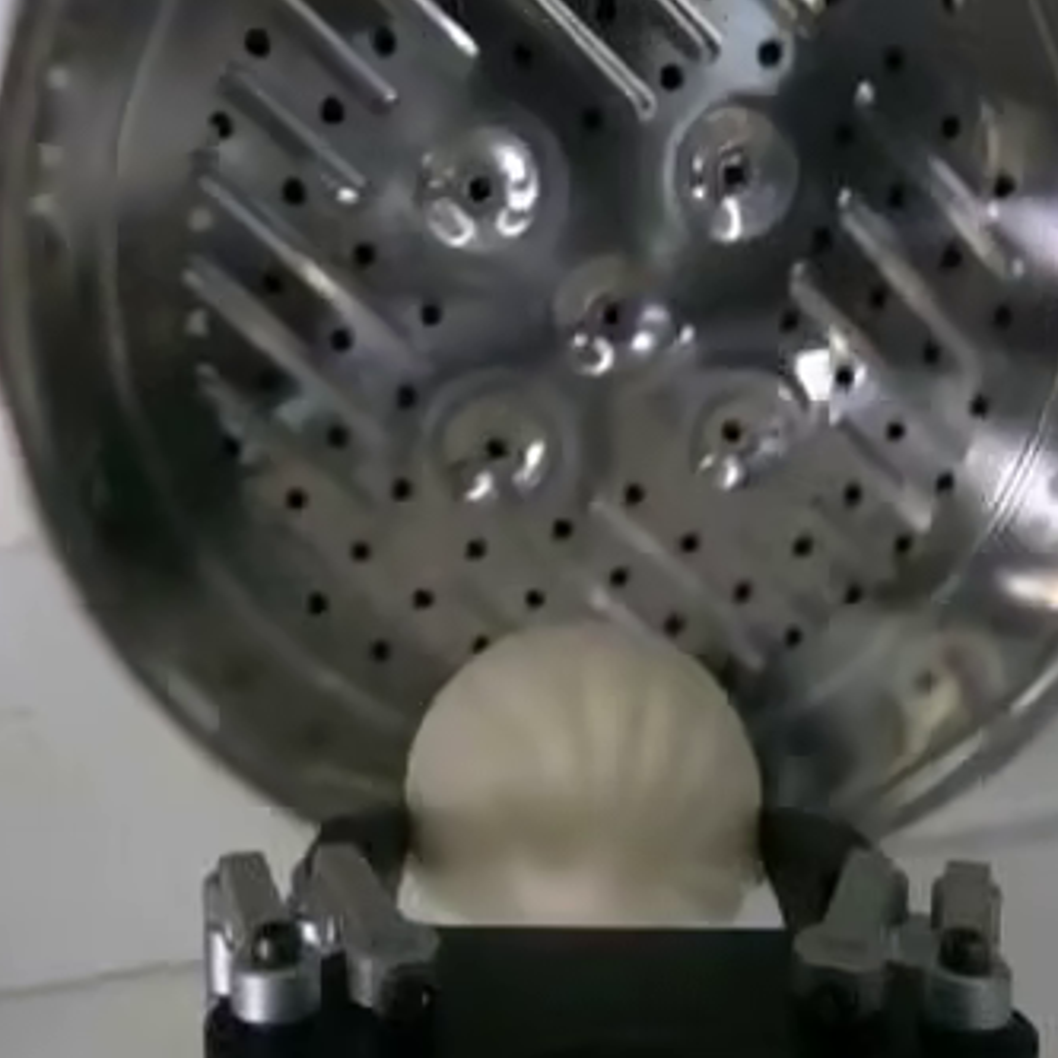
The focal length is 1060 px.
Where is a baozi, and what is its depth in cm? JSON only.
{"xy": [579, 764], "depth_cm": 22.9}
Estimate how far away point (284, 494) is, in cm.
31.7
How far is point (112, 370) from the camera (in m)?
0.282
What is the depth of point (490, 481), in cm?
32.1
